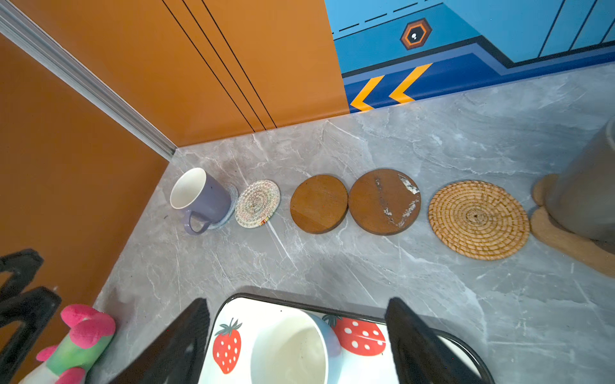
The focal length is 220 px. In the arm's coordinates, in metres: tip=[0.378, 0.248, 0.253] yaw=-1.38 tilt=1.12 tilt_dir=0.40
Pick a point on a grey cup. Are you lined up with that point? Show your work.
Grey cup: pixel (199, 196)
Where the gripper would land if lowered straight down: (370, 334)
Gap right in the picture ≈ -0.259 m
Gap up in the picture ≈ 0.205 m
Picture right, in the arm's axes = (cos(yaw), sin(yaw)) = (cos(-1.38), sin(-1.38)) = (0.190, -0.982)
Picture up, in the arm's axes = (-sin(yaw), cos(yaw)) = (0.982, 0.190)
Move = gap right × picture right + gap up × picture up = -0.259 × (0.190, -0.982) + 0.205 × (0.982, 0.190) = (0.152, 0.293) m
New position = tip + move = (0.378, 0.248) + (0.152, 0.293) = (0.530, 0.541) m
Distance to move = √(0.152² + 0.293²) = 0.330 m
Lined up (within 0.02 m)? 0.330 ≥ 0.02, so no
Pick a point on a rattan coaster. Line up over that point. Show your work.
Rattan coaster: pixel (479, 221)
Where the gripper would land if lowered straight down: (370, 334)
Gap right in the picture ≈ 0.164 m
Gap up in the picture ≈ 0.114 m
Picture right, in the arm's axes = (cos(yaw), sin(yaw)) = (cos(-1.38), sin(-1.38)) = (0.190, -0.982)
Picture up, in the arm's axes = (-sin(yaw), cos(yaw)) = (0.982, 0.190)
Move = gap right × picture right + gap up × picture up = 0.164 × (0.190, -0.982) + 0.114 × (0.982, 0.190) = (0.143, -0.139) m
New position = tip + move = (0.378, 0.248) + (0.143, -0.139) = (0.521, 0.109) m
Distance to move = √(0.143² + (-0.139)²) = 0.199 m
Lined up before moving (within 0.02 m)? 0.199 ≥ 0.02, so no
